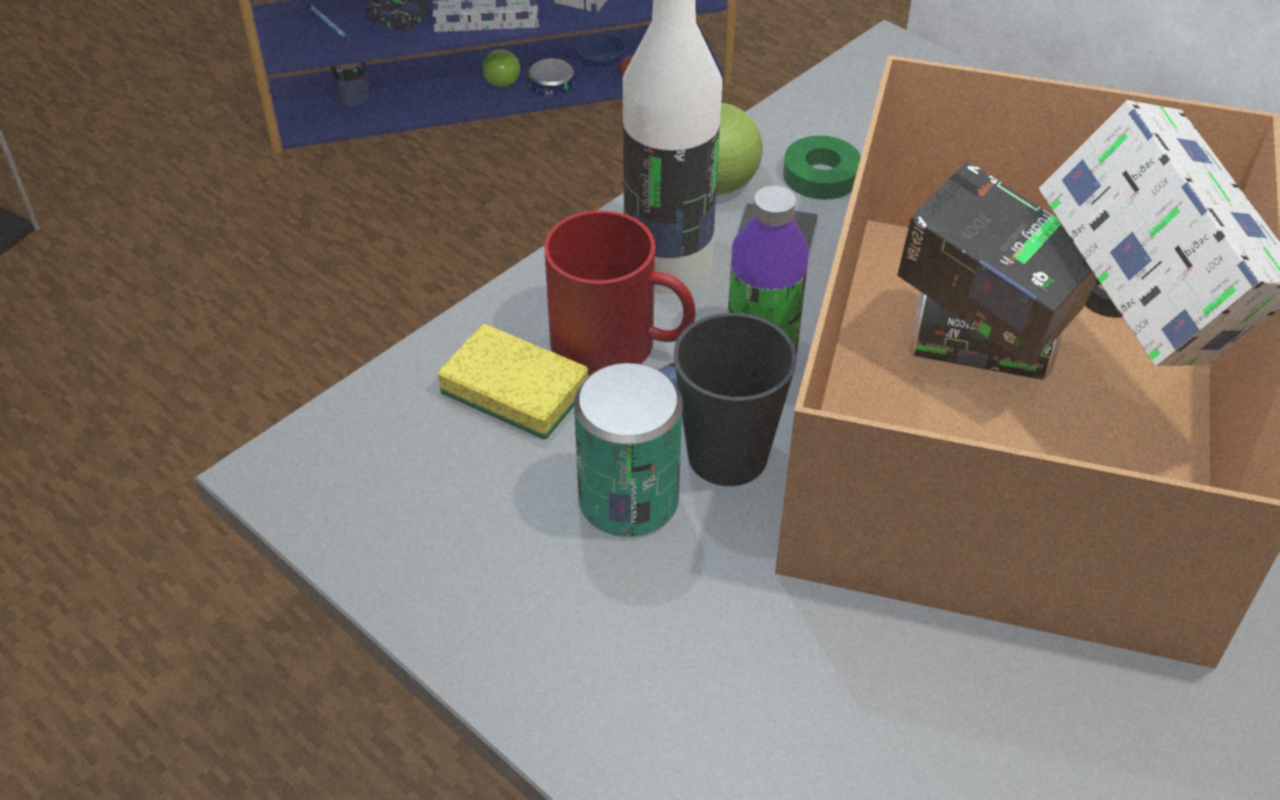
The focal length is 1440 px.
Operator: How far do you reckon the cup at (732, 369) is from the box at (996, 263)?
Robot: Roughly 20.4 centimetres.
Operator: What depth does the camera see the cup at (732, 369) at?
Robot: Roughly 106.7 centimetres.
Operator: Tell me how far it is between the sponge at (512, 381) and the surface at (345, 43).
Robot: Roughly 162.5 centimetres.
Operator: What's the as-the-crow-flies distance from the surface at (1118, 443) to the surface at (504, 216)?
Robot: Roughly 155.6 centimetres.
